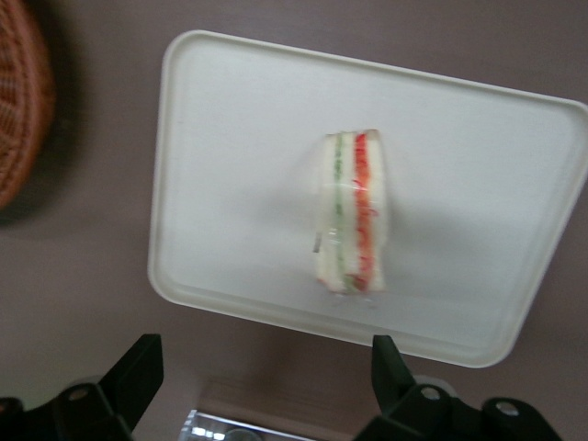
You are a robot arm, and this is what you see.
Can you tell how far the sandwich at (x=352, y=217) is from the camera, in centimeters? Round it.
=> approximately 30 centimeters
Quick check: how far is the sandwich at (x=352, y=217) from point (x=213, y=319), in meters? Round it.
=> approximately 0.20 meters
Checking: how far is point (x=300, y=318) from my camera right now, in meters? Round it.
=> approximately 0.38 meters
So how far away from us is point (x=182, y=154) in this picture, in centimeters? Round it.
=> approximately 34 centimeters
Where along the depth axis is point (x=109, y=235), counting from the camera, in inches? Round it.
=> approximately 15 inches
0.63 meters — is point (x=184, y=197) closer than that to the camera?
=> yes
